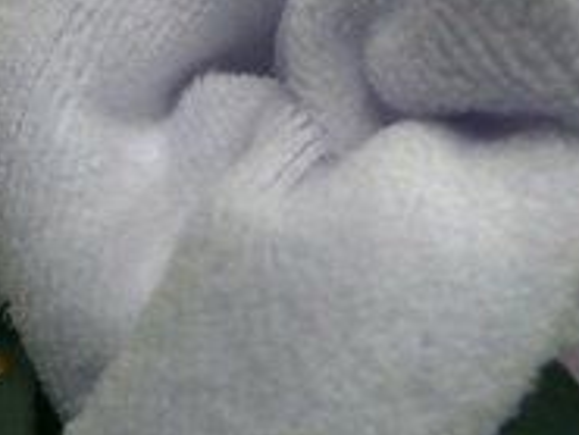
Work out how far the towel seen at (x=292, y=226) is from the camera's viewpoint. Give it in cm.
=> approximately 6.1 centimeters
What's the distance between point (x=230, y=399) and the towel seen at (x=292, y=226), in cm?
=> approximately 1.6 centimeters
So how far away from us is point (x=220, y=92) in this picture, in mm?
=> approximately 76 millimeters
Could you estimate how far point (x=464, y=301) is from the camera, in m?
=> approximately 0.060 meters
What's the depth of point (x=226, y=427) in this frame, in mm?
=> approximately 60 millimeters
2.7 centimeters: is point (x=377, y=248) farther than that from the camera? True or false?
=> true
